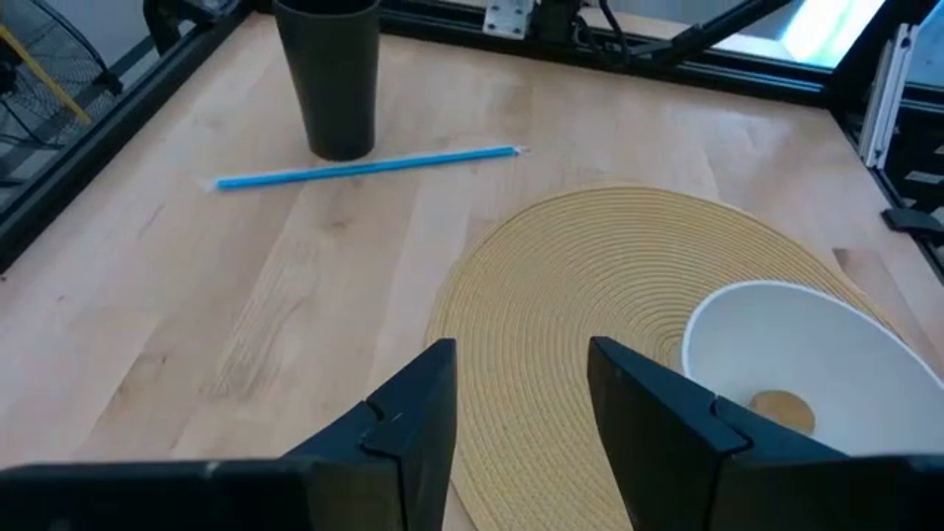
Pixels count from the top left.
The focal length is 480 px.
direction to move the bowl at (778, 338) to reach the black cup at (329, 28), left or right: left
In this shot, the vertical image direction of the black cup at (329, 28) with respect to the bowl at (778, 338) is up.
